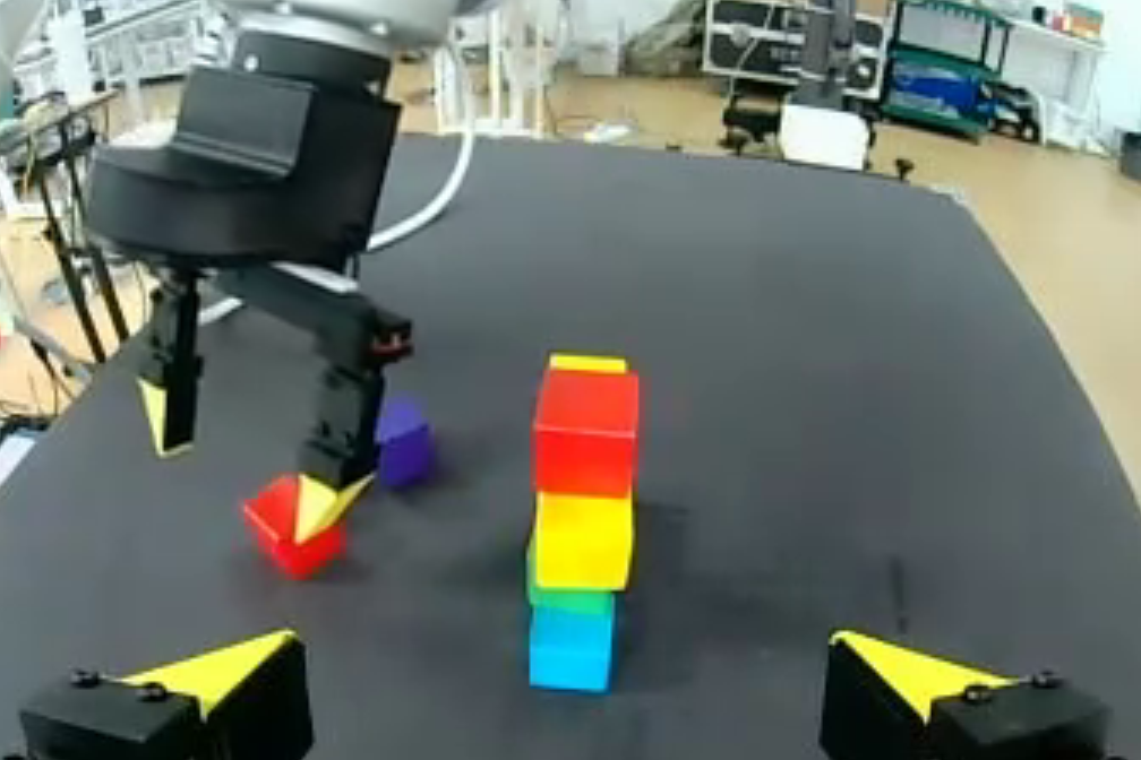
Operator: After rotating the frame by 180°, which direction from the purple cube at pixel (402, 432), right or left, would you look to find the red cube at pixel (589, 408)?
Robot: Left.
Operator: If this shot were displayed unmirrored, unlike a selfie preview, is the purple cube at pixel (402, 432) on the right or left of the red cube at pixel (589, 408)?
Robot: Left.
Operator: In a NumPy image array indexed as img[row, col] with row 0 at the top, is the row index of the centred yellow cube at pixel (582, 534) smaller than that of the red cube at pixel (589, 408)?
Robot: No.
